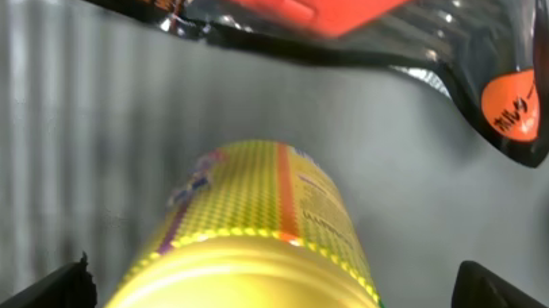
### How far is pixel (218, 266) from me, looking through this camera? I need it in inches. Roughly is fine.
3 in

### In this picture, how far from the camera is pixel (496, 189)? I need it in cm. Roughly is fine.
15 cm

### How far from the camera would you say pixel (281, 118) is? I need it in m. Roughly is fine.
0.15 m

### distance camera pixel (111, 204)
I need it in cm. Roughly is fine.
15 cm

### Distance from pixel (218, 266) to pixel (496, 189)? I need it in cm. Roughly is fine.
12 cm

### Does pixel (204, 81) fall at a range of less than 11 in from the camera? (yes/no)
yes

